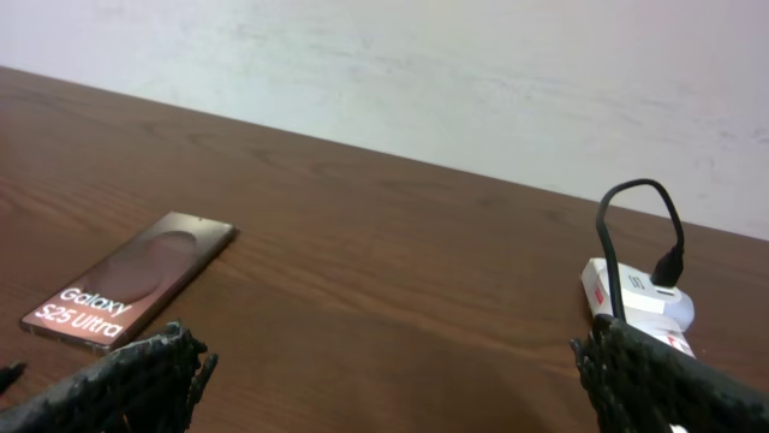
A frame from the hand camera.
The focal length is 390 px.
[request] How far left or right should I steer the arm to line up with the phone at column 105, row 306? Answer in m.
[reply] left: 0.202 m
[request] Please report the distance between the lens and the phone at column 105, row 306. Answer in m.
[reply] 0.281 m
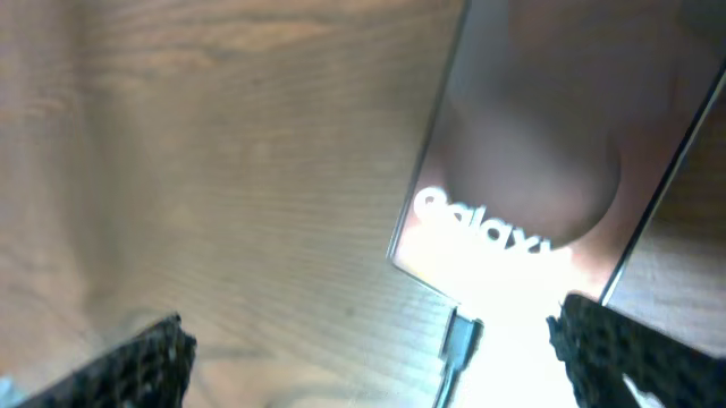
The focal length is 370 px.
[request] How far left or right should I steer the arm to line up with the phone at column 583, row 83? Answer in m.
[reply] right: 0.069 m
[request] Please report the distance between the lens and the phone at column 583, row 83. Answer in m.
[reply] 0.113 m
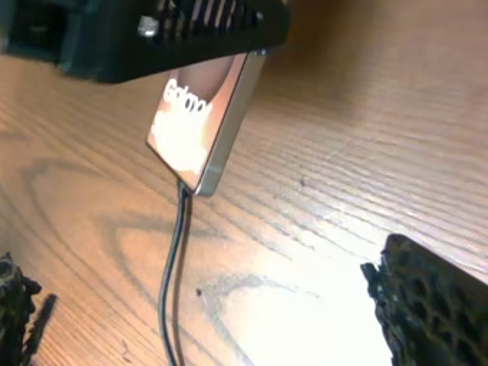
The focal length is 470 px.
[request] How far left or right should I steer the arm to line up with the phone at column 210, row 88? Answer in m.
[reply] right: 0.010 m
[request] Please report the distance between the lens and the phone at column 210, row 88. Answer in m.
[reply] 0.208 m
